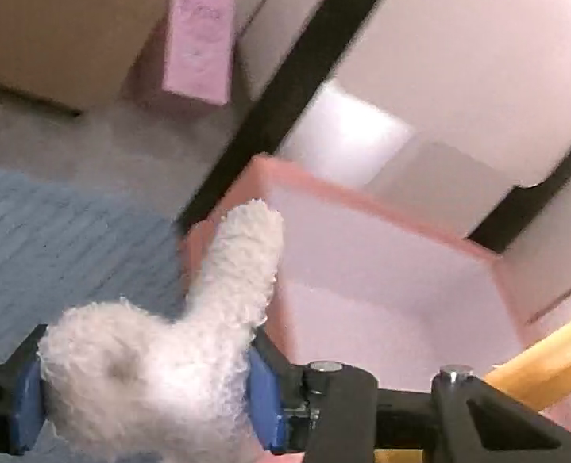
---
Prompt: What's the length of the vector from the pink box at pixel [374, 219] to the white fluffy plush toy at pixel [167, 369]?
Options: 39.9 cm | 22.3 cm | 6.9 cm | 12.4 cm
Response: 39.9 cm

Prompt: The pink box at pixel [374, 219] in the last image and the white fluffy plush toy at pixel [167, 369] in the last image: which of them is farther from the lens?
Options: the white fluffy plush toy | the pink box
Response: the pink box

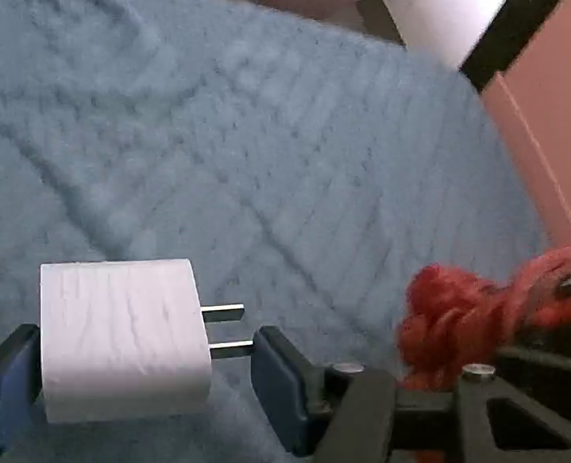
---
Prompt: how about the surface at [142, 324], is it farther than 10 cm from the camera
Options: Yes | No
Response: Yes

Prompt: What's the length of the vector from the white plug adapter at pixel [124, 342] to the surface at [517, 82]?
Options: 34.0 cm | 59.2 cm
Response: 34.0 cm

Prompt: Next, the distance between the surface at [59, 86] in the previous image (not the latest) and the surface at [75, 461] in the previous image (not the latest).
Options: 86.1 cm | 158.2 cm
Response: 86.1 cm

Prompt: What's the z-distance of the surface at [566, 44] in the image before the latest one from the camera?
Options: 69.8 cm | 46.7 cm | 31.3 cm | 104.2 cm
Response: 46.7 cm

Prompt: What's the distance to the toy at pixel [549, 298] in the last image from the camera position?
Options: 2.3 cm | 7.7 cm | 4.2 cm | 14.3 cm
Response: 14.3 cm

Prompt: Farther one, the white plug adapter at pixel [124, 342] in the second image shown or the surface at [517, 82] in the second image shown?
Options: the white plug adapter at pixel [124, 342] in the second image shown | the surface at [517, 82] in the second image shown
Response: the surface at [517, 82] in the second image shown

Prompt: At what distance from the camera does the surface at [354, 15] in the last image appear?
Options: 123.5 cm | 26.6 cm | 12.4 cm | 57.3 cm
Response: 123.5 cm

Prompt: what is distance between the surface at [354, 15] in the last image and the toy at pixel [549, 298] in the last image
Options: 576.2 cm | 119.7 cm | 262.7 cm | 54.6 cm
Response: 119.7 cm

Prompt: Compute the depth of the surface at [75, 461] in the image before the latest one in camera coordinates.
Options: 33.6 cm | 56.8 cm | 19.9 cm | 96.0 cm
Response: 33.6 cm

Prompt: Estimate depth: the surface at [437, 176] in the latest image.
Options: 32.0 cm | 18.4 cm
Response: 32.0 cm

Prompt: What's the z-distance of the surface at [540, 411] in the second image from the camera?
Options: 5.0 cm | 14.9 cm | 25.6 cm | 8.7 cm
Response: 8.7 cm

